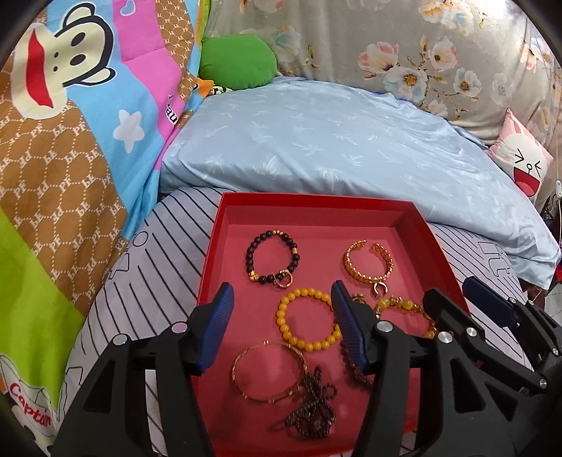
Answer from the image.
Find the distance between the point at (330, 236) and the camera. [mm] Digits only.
259
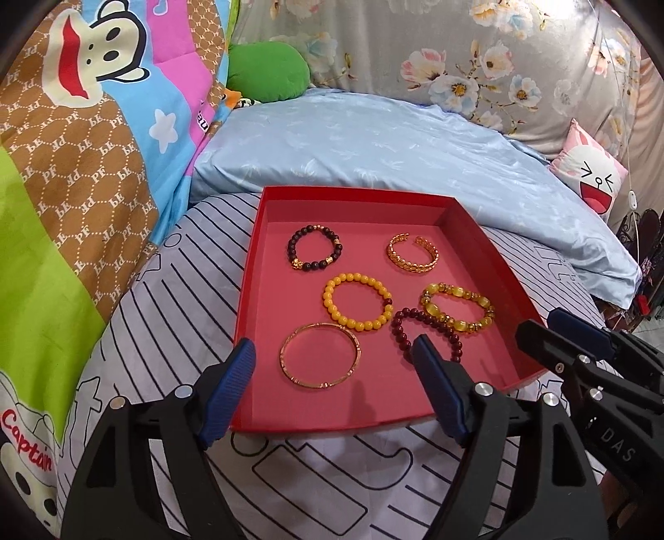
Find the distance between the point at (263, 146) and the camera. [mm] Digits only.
379
